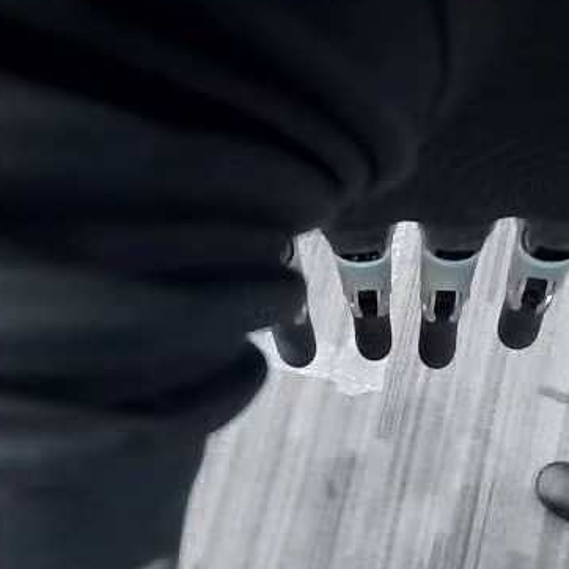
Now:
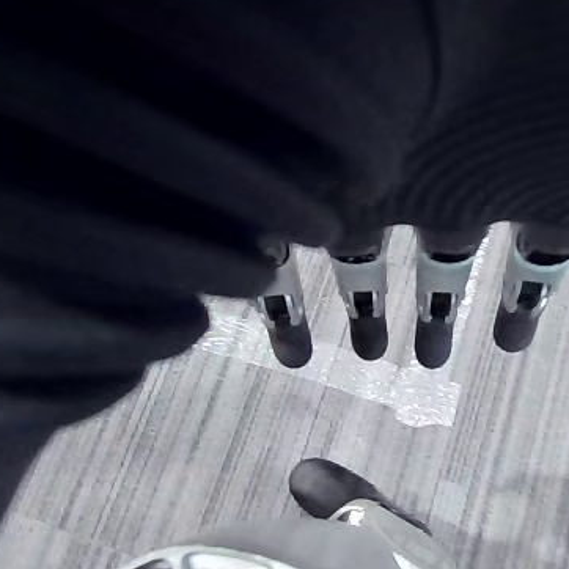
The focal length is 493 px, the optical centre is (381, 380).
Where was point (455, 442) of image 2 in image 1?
[384, 405]
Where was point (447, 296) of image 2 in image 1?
on the gripper
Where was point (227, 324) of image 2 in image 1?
hidden
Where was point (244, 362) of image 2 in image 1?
hidden
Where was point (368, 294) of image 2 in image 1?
on the gripper
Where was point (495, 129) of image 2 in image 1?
on the gripper
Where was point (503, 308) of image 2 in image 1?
on the gripper
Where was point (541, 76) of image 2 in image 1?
on the gripper
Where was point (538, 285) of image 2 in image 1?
on the gripper
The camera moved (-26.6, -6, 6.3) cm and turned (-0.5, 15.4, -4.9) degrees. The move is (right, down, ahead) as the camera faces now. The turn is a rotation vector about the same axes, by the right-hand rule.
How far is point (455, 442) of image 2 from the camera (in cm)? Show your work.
Match in image 1: (384, 405)
Lens distortion: small
Without the rotation = (384, 405) rotated by (0.5, -15.4, 4.9) degrees = (247, 396)
Parallax in x = 247 - 455 = -208 px
Pixels from centre = 247 - 381 = -134 px
Depth = (focal length × move right - pixels from centre × move ahead) / parallax = (493 × (-26.6) - (-134) × 6.3) / (-208) = (-13113.8 - (-844.2)) / (-208) = -12269.6 / (-208) = 59.0 cm
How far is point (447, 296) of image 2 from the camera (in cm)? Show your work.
Match in image 1: it moves with the camera, so can't triangulate
Depth by eye ≈ 15.7 cm
